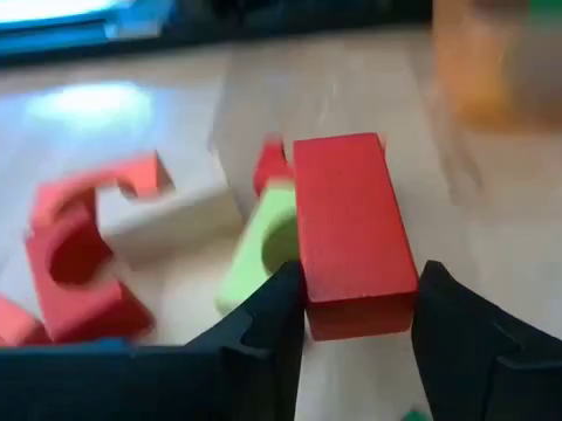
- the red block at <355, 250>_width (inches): 1
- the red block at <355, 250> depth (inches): 4
